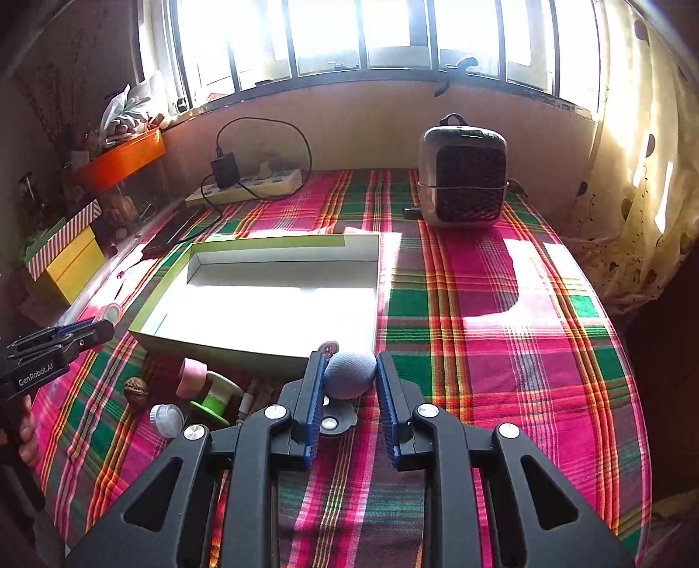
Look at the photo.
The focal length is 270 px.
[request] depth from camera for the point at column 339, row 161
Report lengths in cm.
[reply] 52.9 centimeters
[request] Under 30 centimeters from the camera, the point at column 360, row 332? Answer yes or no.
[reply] Yes
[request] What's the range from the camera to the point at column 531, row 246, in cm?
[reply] 29.6 centimeters
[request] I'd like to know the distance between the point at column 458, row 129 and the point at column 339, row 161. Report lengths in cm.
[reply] 32.9 centimeters
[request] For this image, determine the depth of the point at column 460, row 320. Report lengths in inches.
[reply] 8.9 inches
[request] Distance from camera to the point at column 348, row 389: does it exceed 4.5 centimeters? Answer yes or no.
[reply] Yes
